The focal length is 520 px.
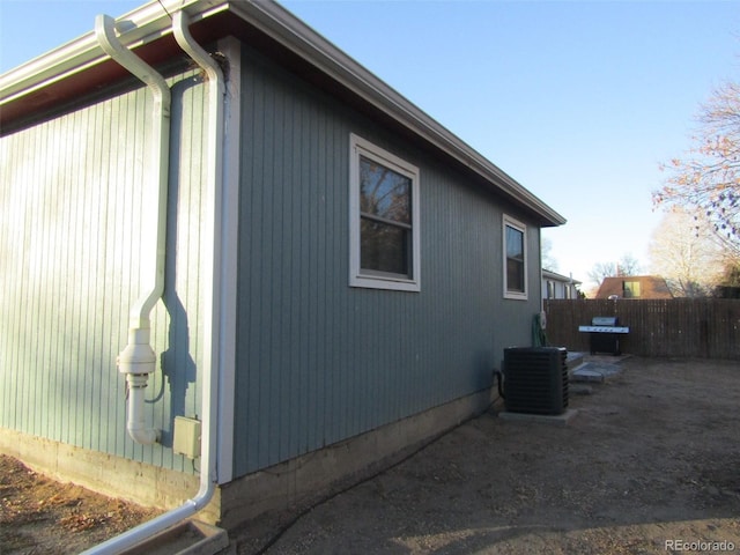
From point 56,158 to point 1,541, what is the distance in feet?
9.16

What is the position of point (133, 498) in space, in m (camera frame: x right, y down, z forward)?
(-1.56, 1.46, 3.41)

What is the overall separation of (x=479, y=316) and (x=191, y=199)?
4518mm

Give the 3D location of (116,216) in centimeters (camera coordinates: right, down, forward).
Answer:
(-181, -43, 369)

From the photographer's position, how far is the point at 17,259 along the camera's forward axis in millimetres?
4379

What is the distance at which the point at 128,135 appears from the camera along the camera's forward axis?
370 cm

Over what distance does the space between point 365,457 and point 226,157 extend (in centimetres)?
266

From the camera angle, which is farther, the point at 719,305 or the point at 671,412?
the point at 719,305

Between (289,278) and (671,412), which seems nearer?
(289,278)

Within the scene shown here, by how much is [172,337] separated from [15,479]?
192 centimetres

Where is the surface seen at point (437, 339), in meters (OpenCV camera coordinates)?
(0.75, 0.68, 5.70)

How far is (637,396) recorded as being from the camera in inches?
325

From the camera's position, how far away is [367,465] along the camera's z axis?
434cm

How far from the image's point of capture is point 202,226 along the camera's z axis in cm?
321

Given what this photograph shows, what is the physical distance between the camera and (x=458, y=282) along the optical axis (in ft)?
20.5

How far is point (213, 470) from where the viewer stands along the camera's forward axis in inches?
117

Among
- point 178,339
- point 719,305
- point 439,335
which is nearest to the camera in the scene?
point 178,339

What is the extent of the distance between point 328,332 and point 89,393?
1790mm

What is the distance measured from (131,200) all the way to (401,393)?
9.50 feet

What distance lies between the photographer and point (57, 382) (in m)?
3.99

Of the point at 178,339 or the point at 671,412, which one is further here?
the point at 671,412

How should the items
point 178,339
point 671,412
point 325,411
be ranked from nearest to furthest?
point 178,339 < point 325,411 < point 671,412

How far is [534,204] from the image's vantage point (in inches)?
317
